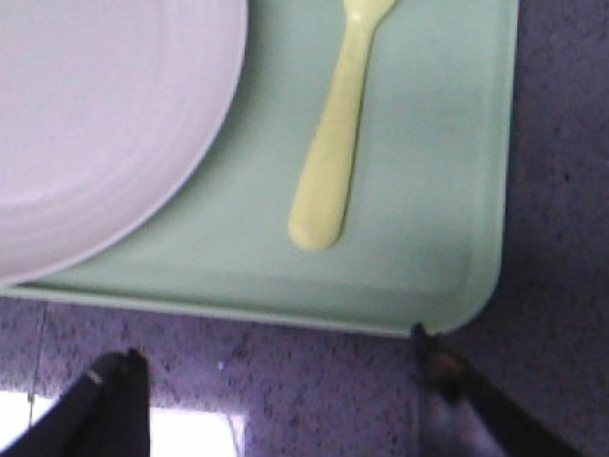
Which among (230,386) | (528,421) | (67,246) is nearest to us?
(528,421)

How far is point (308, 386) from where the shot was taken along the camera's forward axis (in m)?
0.299

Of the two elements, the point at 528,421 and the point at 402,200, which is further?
the point at 402,200

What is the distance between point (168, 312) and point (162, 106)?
0.088 m

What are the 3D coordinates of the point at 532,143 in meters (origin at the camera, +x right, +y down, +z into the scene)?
(0.098, -0.037, 0.315)

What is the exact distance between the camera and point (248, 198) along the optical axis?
30.5 centimetres

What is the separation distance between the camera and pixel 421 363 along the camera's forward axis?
10.8cm

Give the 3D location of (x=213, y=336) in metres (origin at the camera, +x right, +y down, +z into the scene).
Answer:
(-0.038, 0.045, 0.300)

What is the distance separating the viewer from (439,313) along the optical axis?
30.4 centimetres

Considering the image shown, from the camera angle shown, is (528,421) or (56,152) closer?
(528,421)

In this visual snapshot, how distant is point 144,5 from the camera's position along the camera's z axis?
31.0cm

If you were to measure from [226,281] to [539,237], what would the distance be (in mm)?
133

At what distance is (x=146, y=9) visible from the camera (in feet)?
1.017

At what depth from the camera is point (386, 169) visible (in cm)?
30.9

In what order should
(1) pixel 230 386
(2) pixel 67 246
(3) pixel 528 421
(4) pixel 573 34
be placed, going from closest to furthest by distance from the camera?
(3) pixel 528 421
(2) pixel 67 246
(1) pixel 230 386
(4) pixel 573 34

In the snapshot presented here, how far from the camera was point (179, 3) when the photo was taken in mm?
311

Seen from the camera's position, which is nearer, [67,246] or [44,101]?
[67,246]

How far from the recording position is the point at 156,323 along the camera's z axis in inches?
11.79

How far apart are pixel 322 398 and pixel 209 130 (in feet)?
0.390

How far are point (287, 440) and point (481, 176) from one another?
136 mm

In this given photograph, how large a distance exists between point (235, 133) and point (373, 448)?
143mm

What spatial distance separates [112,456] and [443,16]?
269 mm

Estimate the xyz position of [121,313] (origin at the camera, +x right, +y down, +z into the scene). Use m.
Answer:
(-0.077, 0.036, 0.299)
